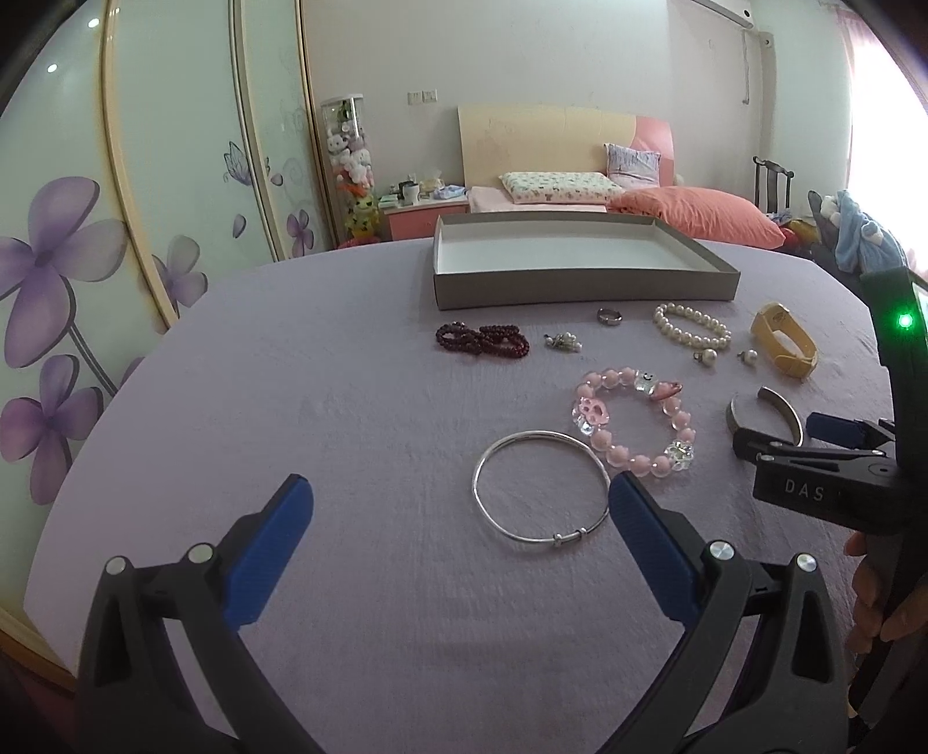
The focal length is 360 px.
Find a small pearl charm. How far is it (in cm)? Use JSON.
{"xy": [562, 343], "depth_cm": 25.7}
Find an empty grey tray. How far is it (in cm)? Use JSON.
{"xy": [580, 289], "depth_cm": 29.9}
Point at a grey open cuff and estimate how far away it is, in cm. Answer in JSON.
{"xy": [765, 409], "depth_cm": 19.0}
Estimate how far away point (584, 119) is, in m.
1.711
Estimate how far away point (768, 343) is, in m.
0.229
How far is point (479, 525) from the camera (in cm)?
15.9
